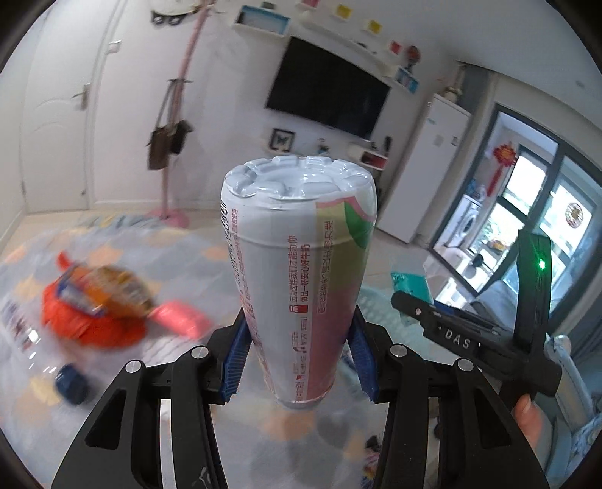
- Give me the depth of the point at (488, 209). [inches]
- approximately 111.5 in
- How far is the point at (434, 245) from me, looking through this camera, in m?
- approximately 2.630 m
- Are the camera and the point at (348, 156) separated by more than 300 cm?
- no
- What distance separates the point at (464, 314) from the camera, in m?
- approximately 0.175 m
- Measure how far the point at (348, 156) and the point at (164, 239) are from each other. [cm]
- approximately 205.4 cm
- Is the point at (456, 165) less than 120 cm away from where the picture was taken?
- no
